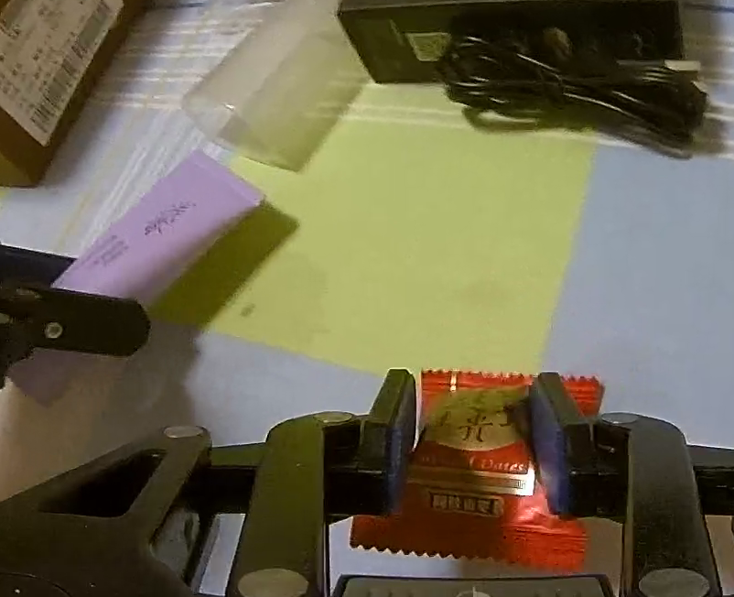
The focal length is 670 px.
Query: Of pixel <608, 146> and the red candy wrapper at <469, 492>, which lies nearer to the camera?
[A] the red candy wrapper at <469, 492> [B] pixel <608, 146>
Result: [A] the red candy wrapper at <469, 492>
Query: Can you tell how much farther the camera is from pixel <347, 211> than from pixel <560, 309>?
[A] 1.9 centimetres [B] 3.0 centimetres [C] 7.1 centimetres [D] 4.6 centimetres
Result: [D] 4.6 centimetres
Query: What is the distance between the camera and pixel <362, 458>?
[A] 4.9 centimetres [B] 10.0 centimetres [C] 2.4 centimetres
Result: [B] 10.0 centimetres
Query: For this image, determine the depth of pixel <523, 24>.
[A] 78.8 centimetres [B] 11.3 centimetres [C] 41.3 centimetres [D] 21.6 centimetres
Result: [D] 21.6 centimetres
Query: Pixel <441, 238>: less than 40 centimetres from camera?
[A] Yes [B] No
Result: [A] Yes
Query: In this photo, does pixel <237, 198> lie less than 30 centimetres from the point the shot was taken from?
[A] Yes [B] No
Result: [A] Yes
